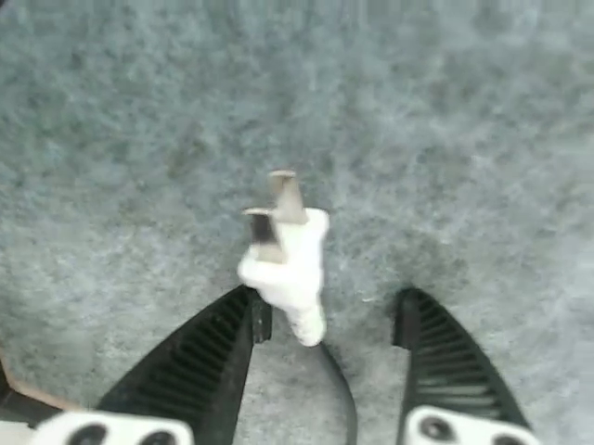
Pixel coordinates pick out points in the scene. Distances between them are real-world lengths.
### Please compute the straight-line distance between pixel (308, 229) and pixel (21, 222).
7.3 cm

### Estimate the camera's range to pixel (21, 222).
10.7 cm

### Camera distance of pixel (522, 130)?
9.1 cm

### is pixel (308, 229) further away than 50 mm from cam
yes

